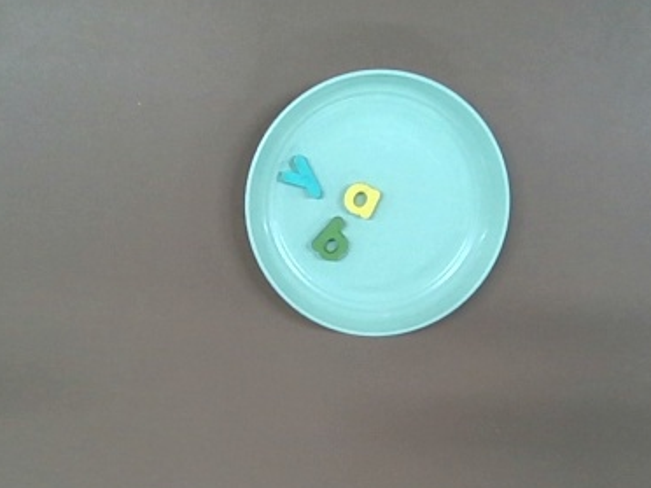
the blue plate z-depth = 51.2 centimetres.
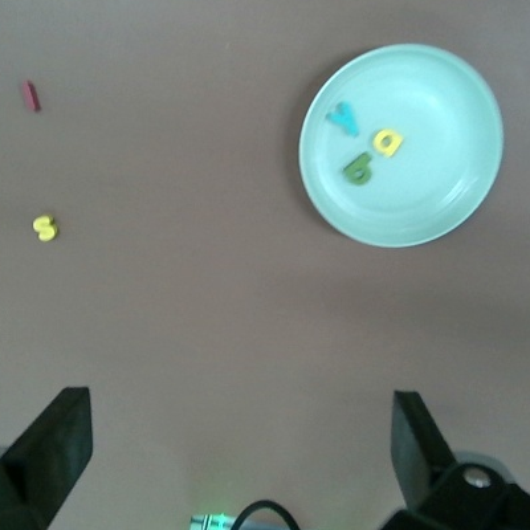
the blue plate z-depth = 51.7 centimetres.
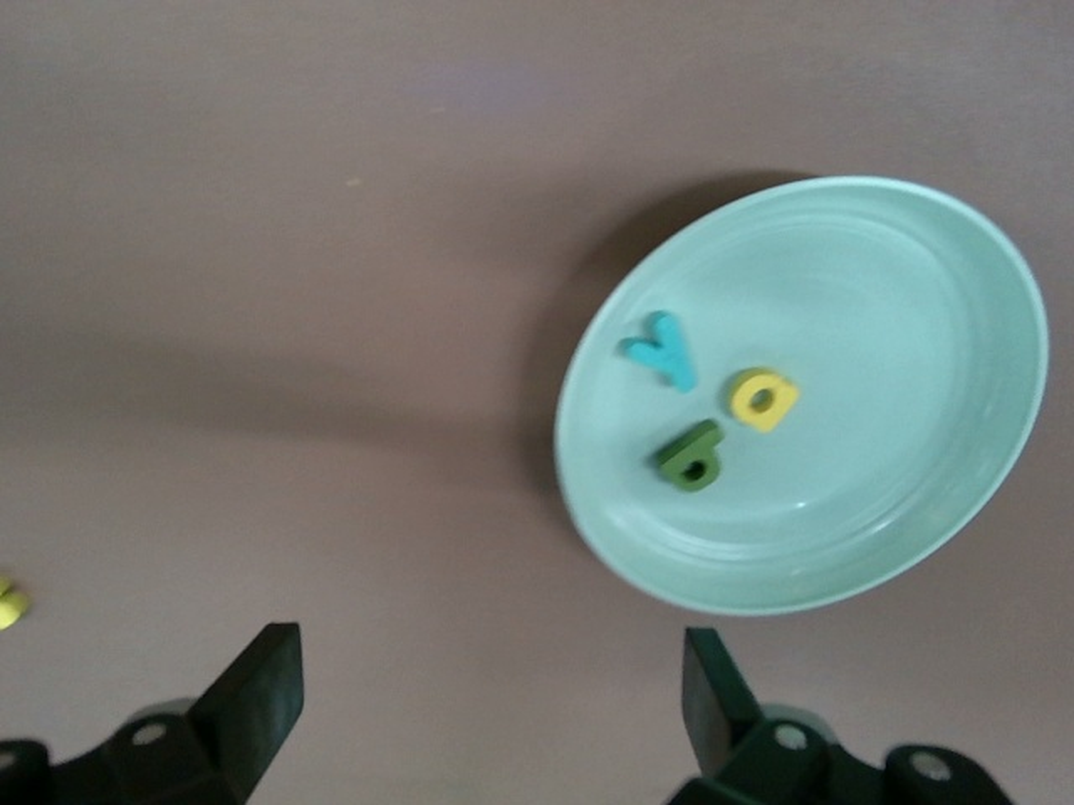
the blue plate z-depth = 25.8 centimetres.
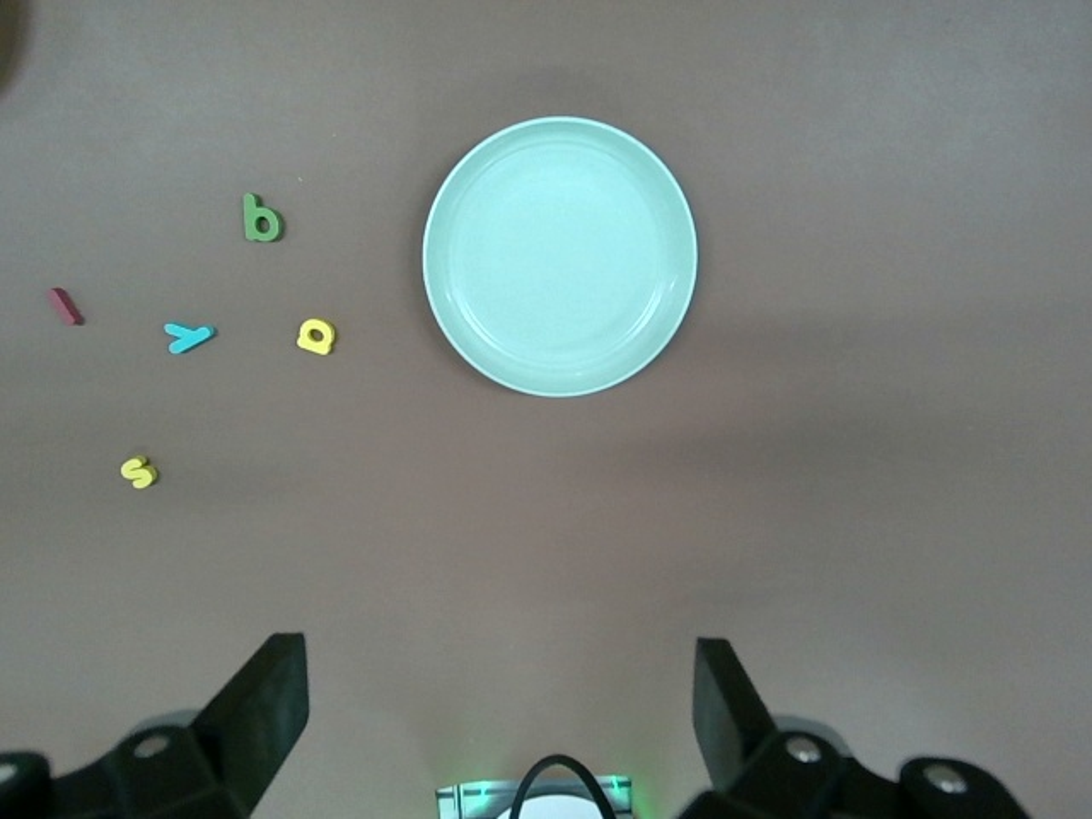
the blue plate z-depth = 49.0 centimetres.
